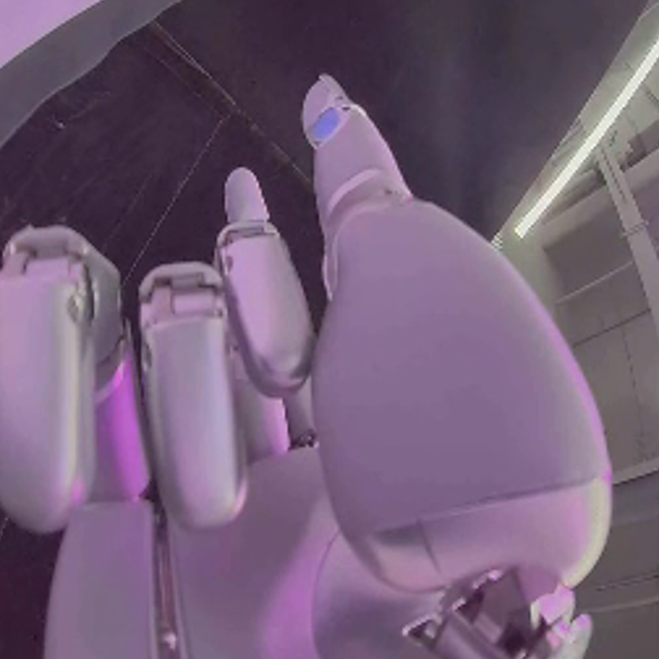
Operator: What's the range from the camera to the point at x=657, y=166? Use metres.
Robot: 1.844 metres.
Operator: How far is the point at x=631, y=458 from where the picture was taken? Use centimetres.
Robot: 178.5 centimetres.
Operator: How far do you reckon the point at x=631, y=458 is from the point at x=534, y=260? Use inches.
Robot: 57.2 inches.
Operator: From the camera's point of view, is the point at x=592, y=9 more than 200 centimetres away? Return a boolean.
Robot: False
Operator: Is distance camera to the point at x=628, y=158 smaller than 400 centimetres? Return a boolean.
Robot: True
